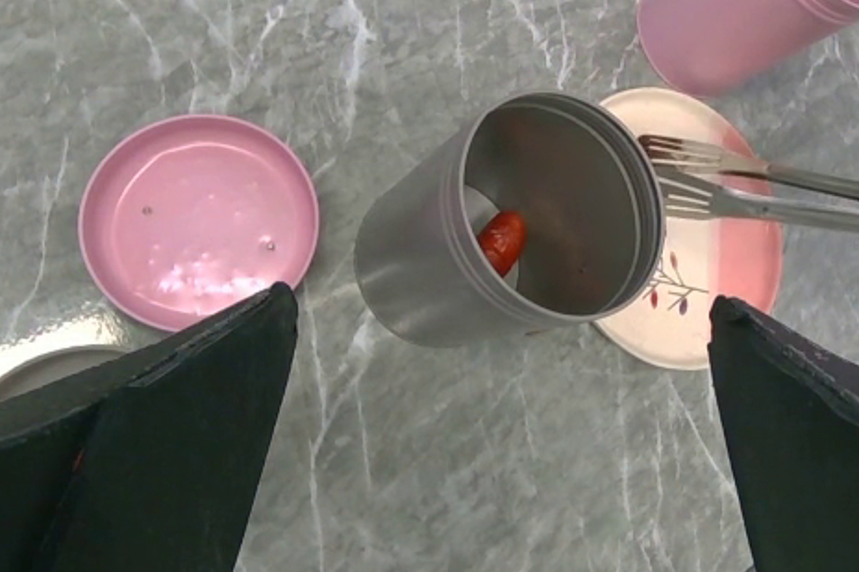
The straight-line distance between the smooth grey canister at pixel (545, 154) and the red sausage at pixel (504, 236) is 7 centimeters.
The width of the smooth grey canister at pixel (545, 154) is 10 centimeters.
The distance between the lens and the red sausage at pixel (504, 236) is 43 centimeters.
